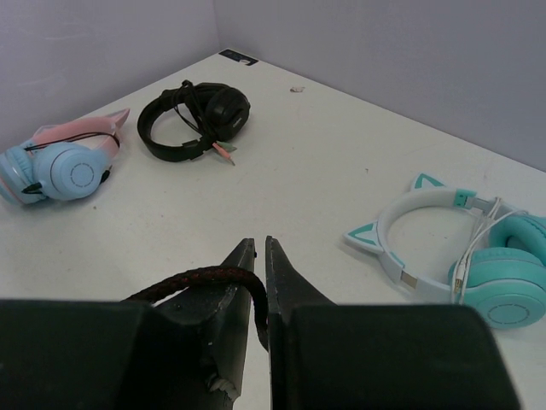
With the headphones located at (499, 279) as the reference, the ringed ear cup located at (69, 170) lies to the left in the picture.
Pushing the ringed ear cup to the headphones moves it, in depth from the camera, closer
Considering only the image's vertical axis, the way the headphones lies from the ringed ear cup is down.
